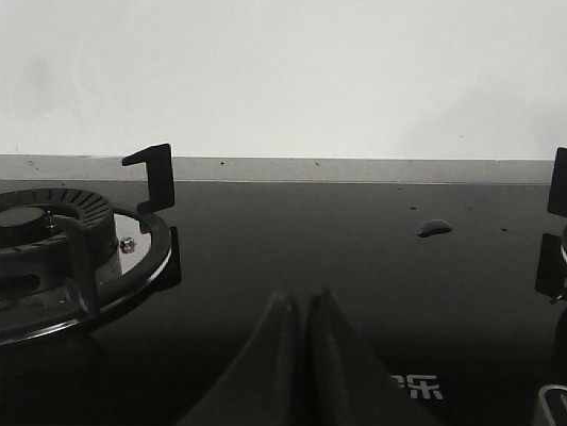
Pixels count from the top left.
Query: How far is the point at [43, 400] from where the picture was taken? [centimetres]
Result: 24.4 cm
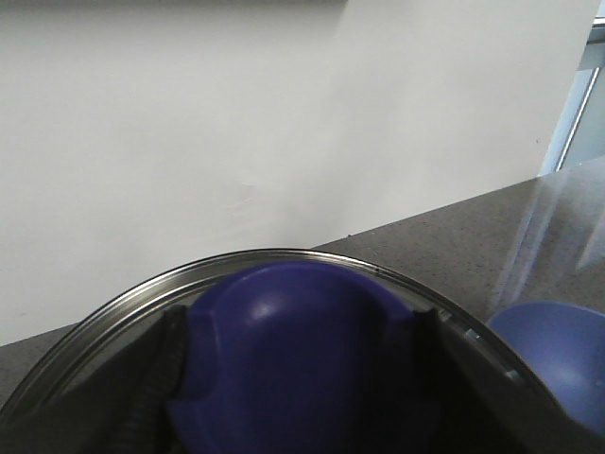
Query: How far is the point at [124, 327] from where the picture was taken? [centimetres]
Result: 16.3 cm
